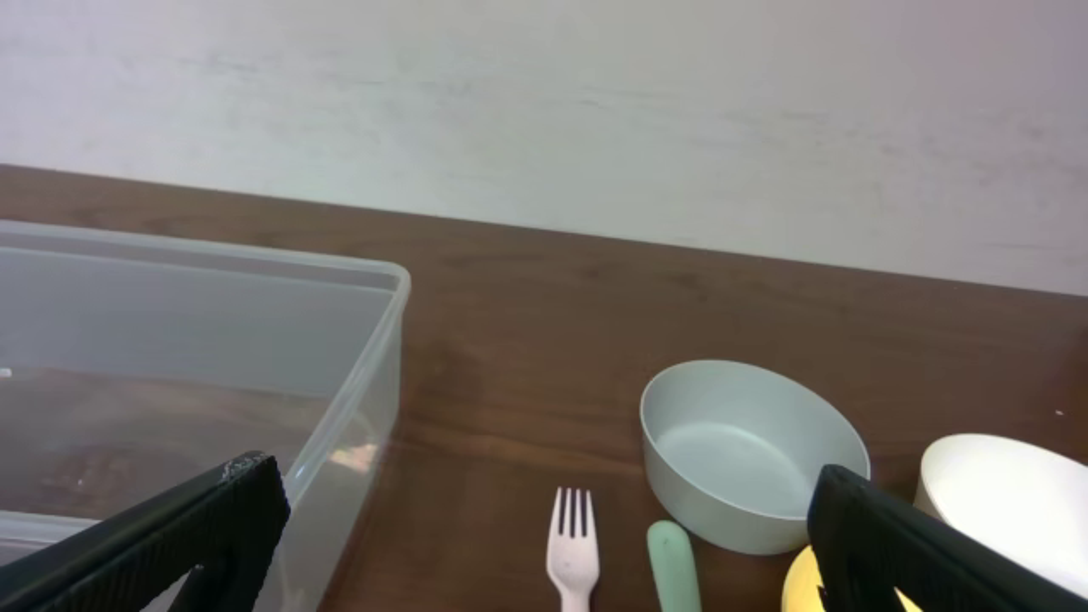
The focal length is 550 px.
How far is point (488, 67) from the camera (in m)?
0.535
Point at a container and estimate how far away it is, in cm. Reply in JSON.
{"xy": [198, 351], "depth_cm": 35.3}
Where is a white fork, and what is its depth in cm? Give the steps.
Location: (572, 536)
Endpoints: (548, 549), (597, 549)
Apparent size = 597 − 548 = 49 px
Physical size ≈ 2.5 cm
Distance = focal length × physical size / apparent size = 550 × 2.5 / 49 = 28.1 cm
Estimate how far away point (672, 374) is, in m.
0.341
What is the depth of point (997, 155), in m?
0.531
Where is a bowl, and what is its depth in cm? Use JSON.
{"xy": [742, 432], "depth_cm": 35.7}
